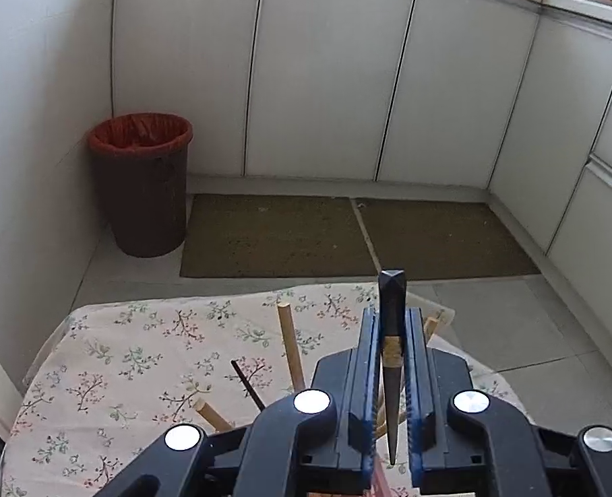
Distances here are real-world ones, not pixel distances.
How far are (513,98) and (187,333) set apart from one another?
3.743 feet

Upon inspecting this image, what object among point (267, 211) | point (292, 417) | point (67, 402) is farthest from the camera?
point (267, 211)

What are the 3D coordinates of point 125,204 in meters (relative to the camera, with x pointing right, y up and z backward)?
(-0.434, 0.095, -0.918)

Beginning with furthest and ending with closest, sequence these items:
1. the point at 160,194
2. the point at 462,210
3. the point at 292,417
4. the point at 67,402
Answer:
the point at 462,210 → the point at 160,194 → the point at 67,402 → the point at 292,417

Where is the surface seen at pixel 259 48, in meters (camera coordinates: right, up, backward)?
(-0.139, 0.504, -0.981)

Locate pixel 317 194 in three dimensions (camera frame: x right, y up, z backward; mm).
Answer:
(33, 169, -1297)

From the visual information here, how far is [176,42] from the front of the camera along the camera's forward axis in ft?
3.106

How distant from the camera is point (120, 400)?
0.417m

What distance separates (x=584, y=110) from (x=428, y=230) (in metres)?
0.584

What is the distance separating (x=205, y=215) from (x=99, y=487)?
2.976 ft

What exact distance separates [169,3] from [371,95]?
0.612 metres

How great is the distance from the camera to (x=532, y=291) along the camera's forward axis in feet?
3.347

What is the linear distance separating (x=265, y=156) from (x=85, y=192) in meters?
0.523

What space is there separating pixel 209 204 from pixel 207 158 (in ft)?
0.449

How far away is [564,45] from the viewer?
85.9 centimetres

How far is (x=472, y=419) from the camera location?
6.9cm

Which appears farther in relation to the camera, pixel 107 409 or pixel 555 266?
pixel 555 266

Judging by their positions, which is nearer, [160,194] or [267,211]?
[160,194]

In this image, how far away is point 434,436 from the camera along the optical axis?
2.78 inches

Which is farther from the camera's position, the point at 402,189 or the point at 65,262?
the point at 402,189

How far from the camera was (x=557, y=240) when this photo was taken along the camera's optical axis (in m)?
0.959

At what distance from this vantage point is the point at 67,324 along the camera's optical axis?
19.37 inches

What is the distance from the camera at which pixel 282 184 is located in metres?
1.253
